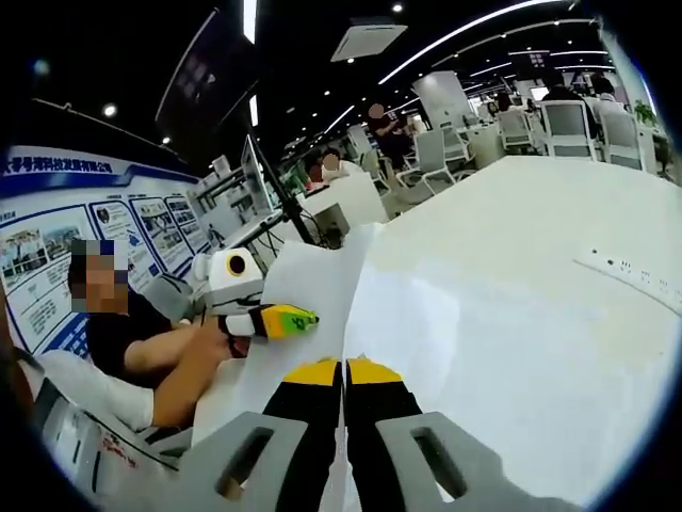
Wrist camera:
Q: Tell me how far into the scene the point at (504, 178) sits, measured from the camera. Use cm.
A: 48.6
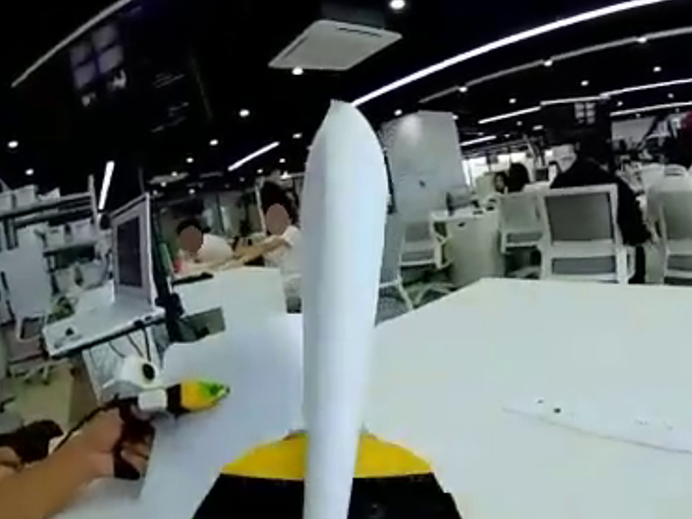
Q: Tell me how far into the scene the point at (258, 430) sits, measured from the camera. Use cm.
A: 32.9
